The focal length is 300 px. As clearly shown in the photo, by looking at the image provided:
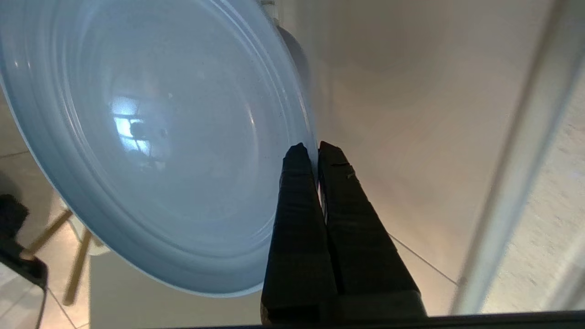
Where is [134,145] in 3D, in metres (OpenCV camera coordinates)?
(-0.098, -0.014, 0.186)

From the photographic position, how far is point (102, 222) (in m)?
0.200

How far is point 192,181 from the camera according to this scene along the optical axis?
0.595ft

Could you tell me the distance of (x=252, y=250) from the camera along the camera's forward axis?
0.165m

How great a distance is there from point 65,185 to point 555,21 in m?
0.326

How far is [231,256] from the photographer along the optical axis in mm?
175

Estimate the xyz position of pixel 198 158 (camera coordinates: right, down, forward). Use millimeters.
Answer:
(-54, -5, 174)

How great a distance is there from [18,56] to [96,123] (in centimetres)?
4.9

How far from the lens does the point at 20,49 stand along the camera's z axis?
16.2 cm

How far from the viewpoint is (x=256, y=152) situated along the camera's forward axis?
15.4 centimetres

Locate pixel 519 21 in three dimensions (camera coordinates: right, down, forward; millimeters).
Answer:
(152, -97, 193)

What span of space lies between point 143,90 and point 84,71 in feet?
0.123

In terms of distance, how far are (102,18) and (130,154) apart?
0.256 feet

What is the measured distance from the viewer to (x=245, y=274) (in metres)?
0.164

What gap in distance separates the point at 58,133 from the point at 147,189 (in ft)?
0.210

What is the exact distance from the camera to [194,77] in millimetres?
154

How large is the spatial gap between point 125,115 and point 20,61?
5.9cm

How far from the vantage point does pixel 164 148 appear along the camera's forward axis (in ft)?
0.592
